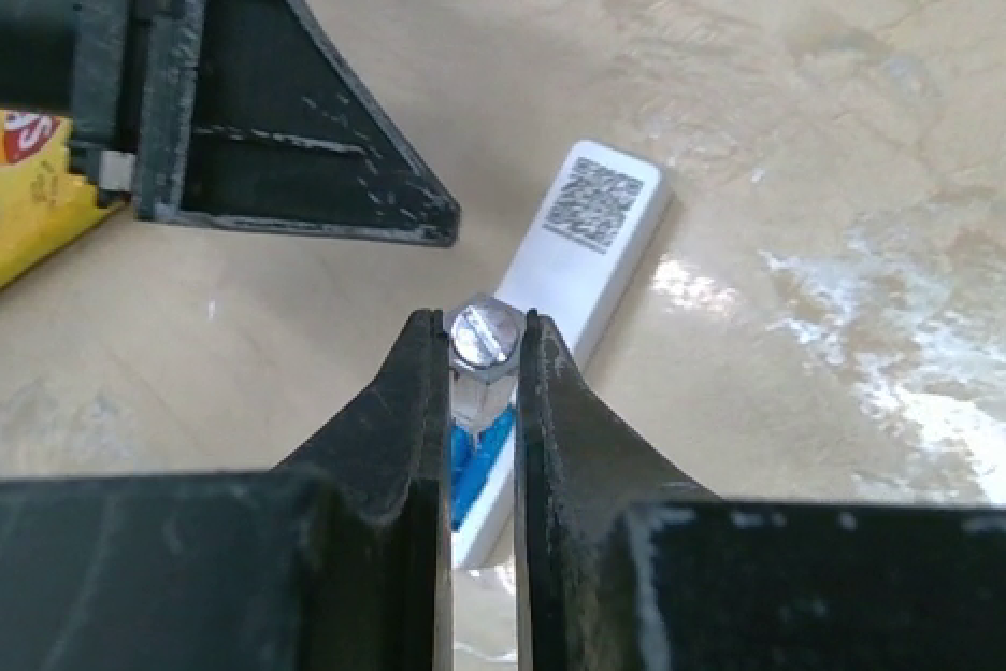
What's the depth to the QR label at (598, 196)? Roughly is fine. Estimated at 0.29 m.
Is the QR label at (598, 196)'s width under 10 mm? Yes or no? No
